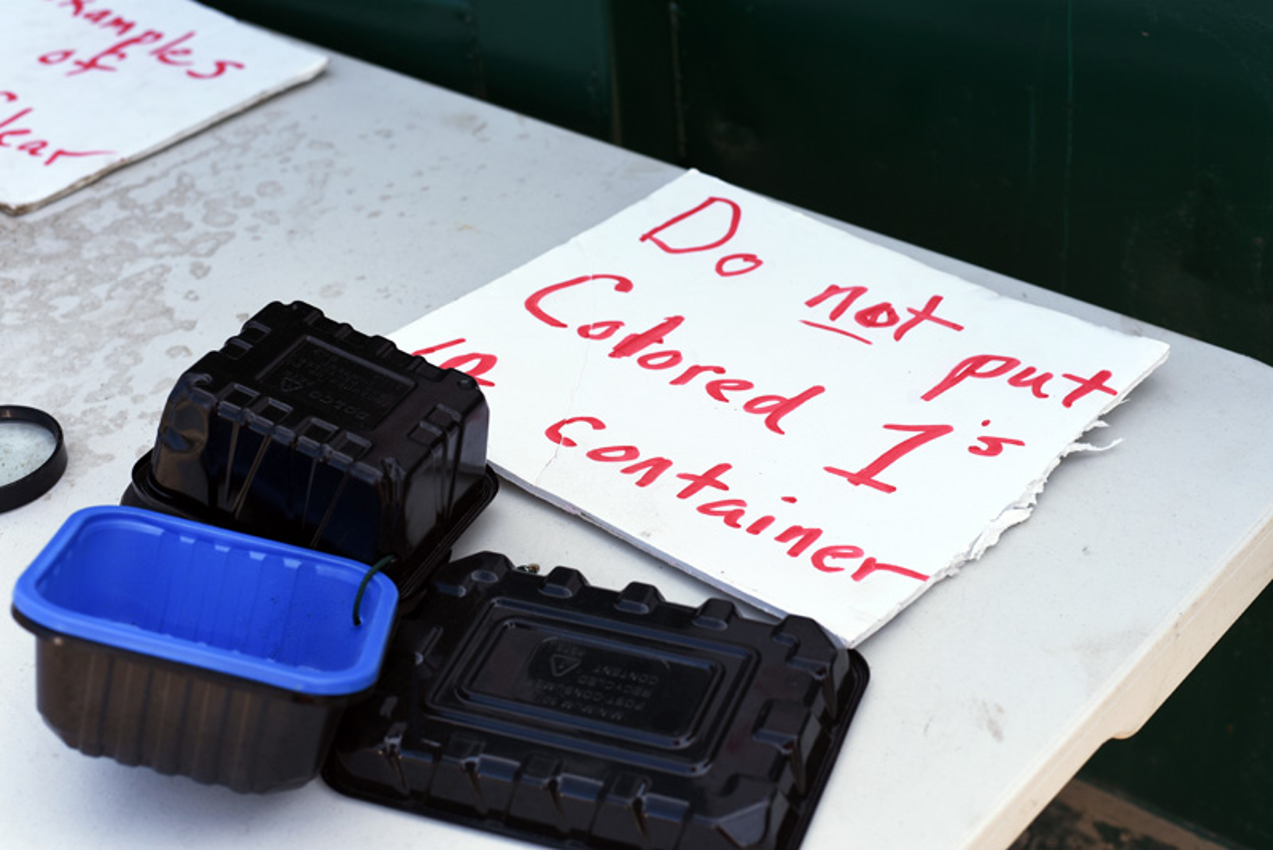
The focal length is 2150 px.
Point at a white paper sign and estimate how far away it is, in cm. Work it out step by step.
Pixel: (775, 395)
Edge pixels: (393, 338), (1074, 440)
Span in the image = √((1074 − 393)² + (440 − 338)²) = 689 px
Physical span ≈ 32.0 cm
Distance = focal length × physical span / span in the image = 2150 × 32.0 / 689 = 99.9 cm
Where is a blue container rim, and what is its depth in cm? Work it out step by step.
Pixel: (207, 653)
Edge pixels: (23, 573), (385, 643)
Span in the image = √((385 − 23)² + (643 − 573)²) = 369 px
Physical span ≈ 13.6 cm
Distance = focal length × physical span / span in the image = 2150 × 13.6 / 369 = 79.2 cm
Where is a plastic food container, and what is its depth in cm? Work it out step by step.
Pixel: (198, 645)
Edge pixels: (13, 610), (376, 677)
Span in the image = √((376 − 13)² + (677 − 610)²) = 369 px
Physical span ≈ 13.9 cm
Distance = focal length × physical span / span in the image = 2150 × 13.9 / 369 = 81.0 cm
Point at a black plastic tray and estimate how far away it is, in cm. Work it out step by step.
Pixel: (323, 444)
Edge pixels: (161, 416), (492, 473)
Span in the image = √((492 − 161)² + (473 − 416)²) = 336 px
Physical span ≈ 14.0 cm
Distance = focal length × physical span / span in the image = 2150 × 14.0 / 336 = 89.6 cm
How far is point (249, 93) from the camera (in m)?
1.280
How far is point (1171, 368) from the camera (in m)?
1.020
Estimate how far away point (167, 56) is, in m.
1.320
